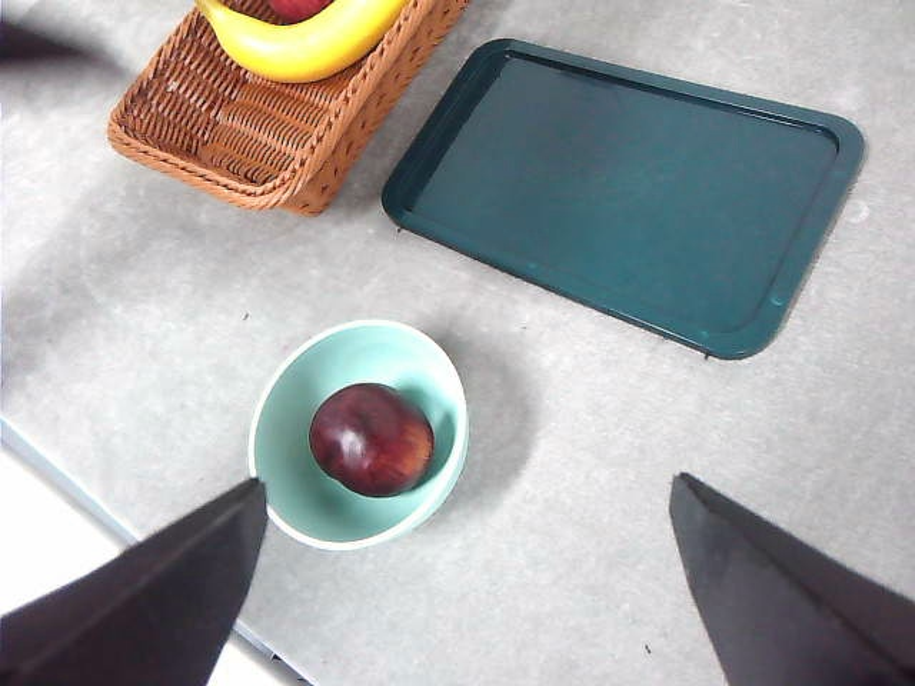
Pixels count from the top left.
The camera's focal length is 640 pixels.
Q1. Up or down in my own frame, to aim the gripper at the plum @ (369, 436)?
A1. You'd move down.

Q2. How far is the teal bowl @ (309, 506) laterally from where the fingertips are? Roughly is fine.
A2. It comes to 87 mm left.

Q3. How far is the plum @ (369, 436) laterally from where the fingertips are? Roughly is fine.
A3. It comes to 51 mm left.

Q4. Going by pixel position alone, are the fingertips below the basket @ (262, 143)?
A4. Yes.

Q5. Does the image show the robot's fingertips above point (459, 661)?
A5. Yes.

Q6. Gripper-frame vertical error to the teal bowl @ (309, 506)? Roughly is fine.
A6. It's 137 mm down.

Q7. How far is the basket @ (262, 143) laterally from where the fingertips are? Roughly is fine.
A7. It comes to 159 mm left.

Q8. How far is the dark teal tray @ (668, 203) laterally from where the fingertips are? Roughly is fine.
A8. It comes to 119 mm right.

